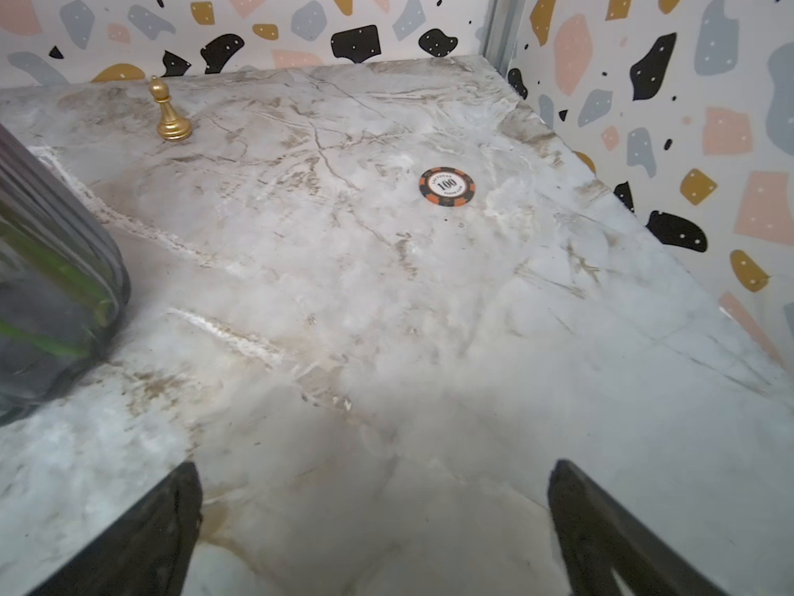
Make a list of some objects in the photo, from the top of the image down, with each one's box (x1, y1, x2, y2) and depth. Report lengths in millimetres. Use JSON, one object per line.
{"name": "gold chess pawn", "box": [149, 76, 193, 142], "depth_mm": 278}
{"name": "orange black poker chip", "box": [419, 167, 476, 207], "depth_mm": 255}

